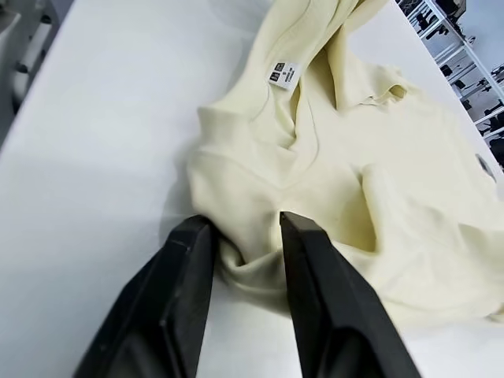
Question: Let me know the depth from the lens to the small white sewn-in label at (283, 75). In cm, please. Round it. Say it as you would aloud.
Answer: fifteen centimetres

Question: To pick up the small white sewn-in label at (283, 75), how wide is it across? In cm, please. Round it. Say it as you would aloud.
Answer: two centimetres

